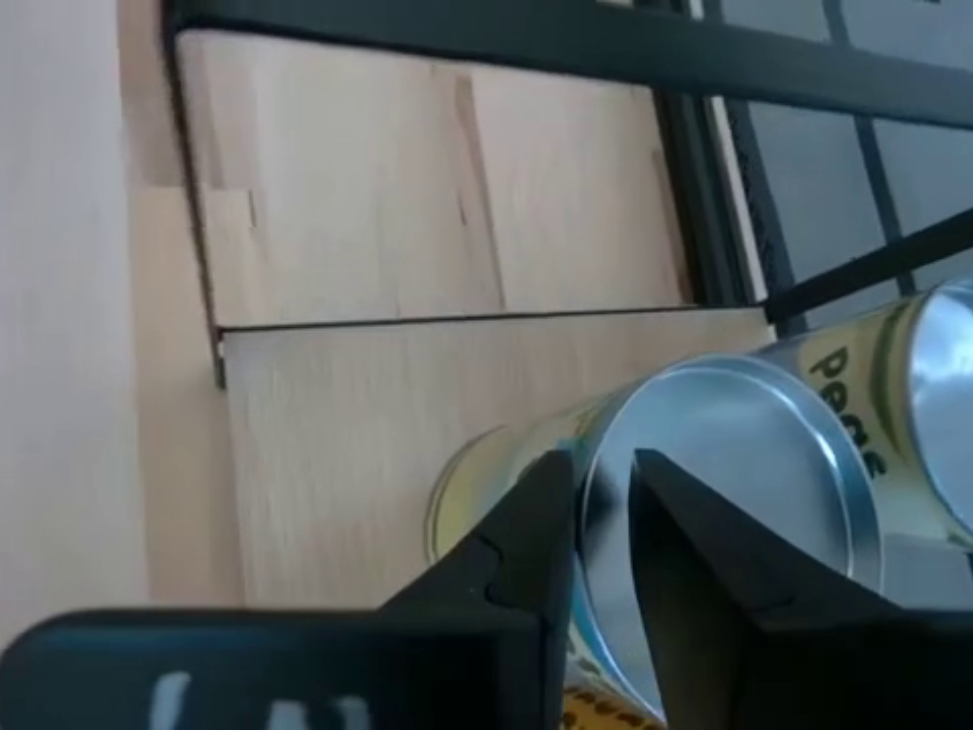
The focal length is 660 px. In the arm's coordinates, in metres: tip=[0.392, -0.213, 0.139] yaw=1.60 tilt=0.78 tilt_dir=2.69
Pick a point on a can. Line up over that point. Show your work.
Can: at (943, 376)
Spot straight below the gripper: (593, 483)
Gap right in the image ≈ 0.086 m
Gap up in the image ≈ 0.028 m
Image right, in the arm's axes = (cos(yaw), sin(yaw)) = (cos(1.60), sin(1.60)) = (-0.029, 1.000)
Image up, in the arm's axes = (-sin(yaw), cos(yaw)) = (-1.000, -0.029)
Move = gap right × image right + gap up × image up = 0.086 × (-0.029, 1.000) + 0.028 × (-1.000, -0.029) = (-0.030, 0.085) m
New position = tip + move = (0.392, -0.213) + (-0.030, 0.085) = (0.362, -0.128) m
Distance to move = √((-0.030)² + 0.085²) = 0.090 m
Already lined up (within 0.02 m)? 0.090 ≥ 0.02, so no
